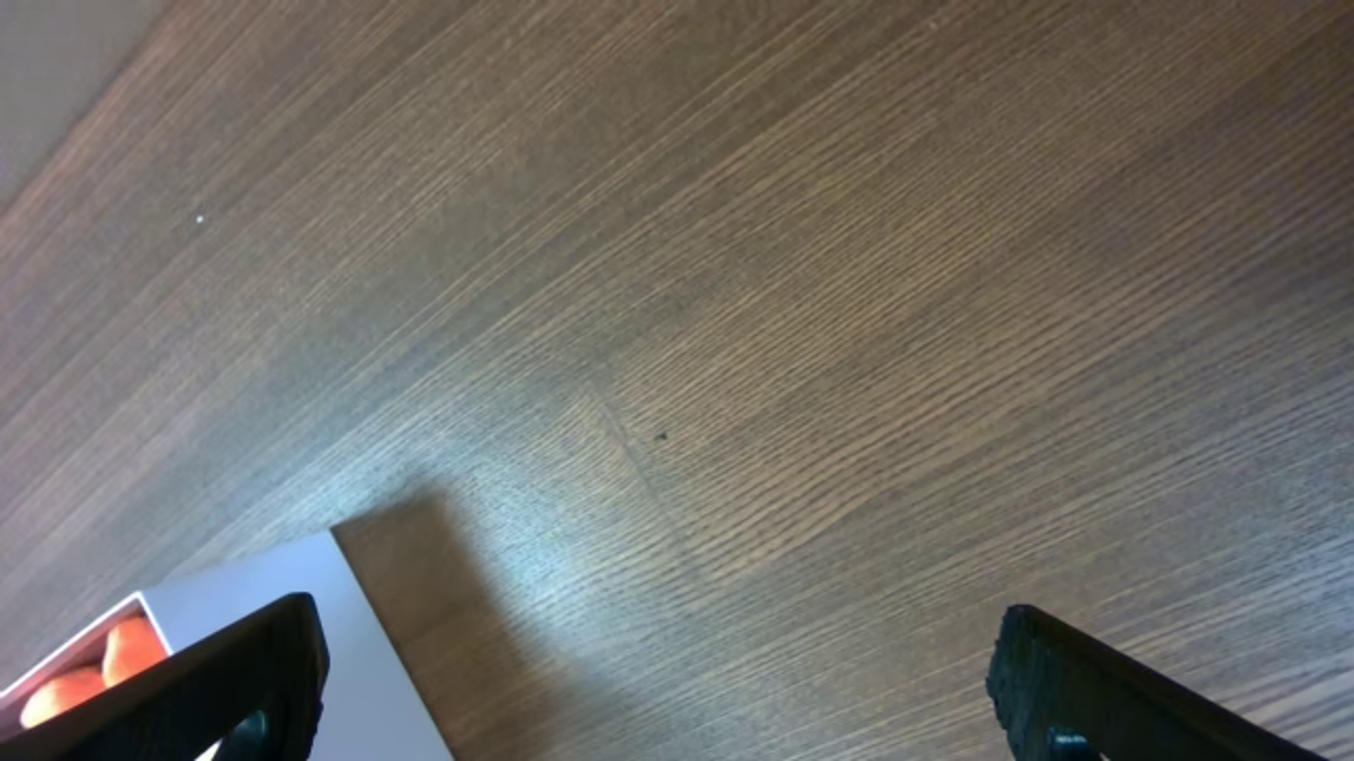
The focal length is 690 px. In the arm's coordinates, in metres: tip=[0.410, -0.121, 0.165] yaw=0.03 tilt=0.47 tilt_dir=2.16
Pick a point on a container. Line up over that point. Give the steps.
Container: at (204, 599)
Where the gripper would land: (794, 454)
Gap right in the image ≈ -0.217 m
Gap up in the image ≈ -0.056 m
Image right, in the arm's axes = (cos(yaw), sin(yaw)) = (cos(0.03), sin(0.03)) = (1.000, 0.030)
Image up, in the arm's axes = (-sin(yaw), cos(yaw)) = (-0.030, 1.000)
Move = gap right × image right + gap up × image up = -0.217 × (1.000, 0.030) + (-0.056) × (-0.030, 1.000) = (-0.215, -0.063) m
New position = tip + move = (0.410, -0.121) + (-0.215, -0.063) = (0.195, -0.184) m
Distance to move = √((-0.215)² + (-0.063)²) = 0.224 m
Lined up to begin with (within 0.02 m)? 0.224 ≥ 0.02, so no
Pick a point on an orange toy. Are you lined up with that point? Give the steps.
Orange toy: at (134, 647)
Where the gripper would land: (794, 454)
Gap right in the image ≈ -0.248 m
Gap up in the image ≈ -0.078 m
Image right, in the arm's axes = (cos(yaw), sin(yaw)) = (cos(0.03), sin(0.03)) = (1.000, 0.030)
Image up, in the arm's axes = (-sin(yaw), cos(yaw)) = (-0.030, 1.000)
Move = gap right × image right + gap up × image up = -0.248 × (1.000, 0.030) + (-0.078) × (-0.030, 1.000) = (-0.246, -0.085) m
New position = tip + move = (0.410, -0.121) + (-0.246, -0.085) = (0.164, -0.206) m
Distance to move = √((-0.246)² + (-0.085)²) = 0.260 m
Lined up (within 0.02 m)? 0.260 ≥ 0.02, so no
